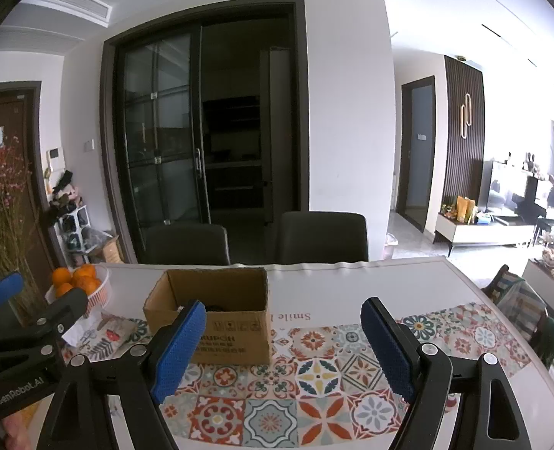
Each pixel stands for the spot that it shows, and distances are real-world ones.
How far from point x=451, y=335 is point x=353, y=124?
1.34 m
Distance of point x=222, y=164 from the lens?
3.29 m
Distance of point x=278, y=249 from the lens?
0.98 m
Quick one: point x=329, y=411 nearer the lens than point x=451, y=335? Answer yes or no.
yes
